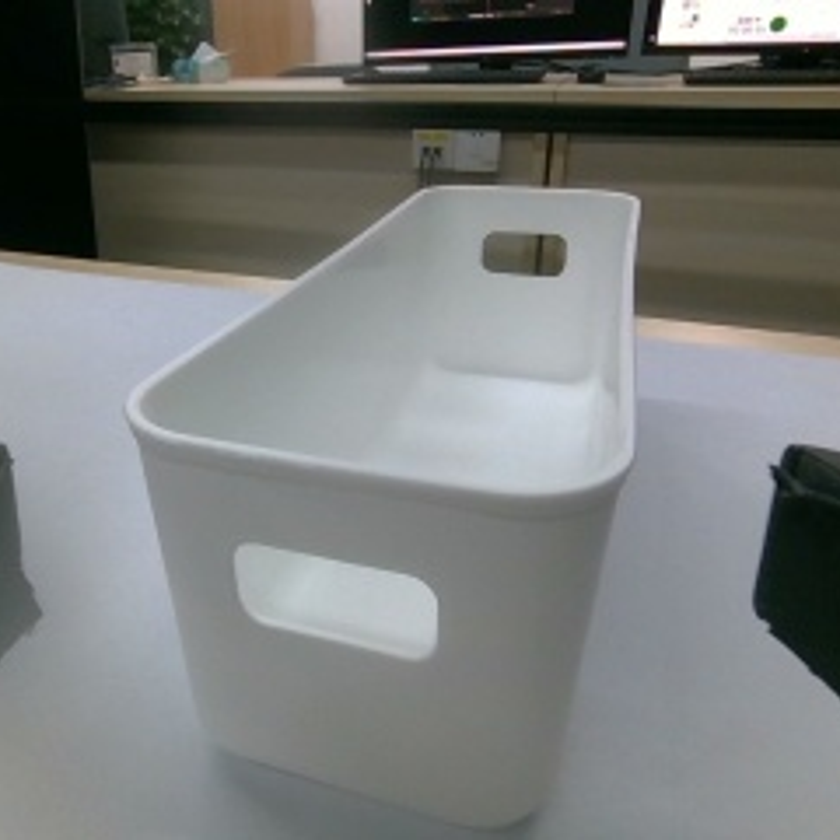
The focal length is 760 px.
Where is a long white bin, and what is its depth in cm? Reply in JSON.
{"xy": [400, 474], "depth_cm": 12.8}
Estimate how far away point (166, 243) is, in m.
1.81
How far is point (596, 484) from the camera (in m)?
0.12
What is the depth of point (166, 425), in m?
0.17
